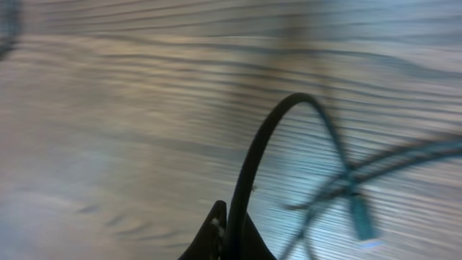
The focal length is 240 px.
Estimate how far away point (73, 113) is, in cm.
19.6
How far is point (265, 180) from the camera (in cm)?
16.5
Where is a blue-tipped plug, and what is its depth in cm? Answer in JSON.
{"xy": [359, 208], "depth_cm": 15.2}
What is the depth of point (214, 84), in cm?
15.0
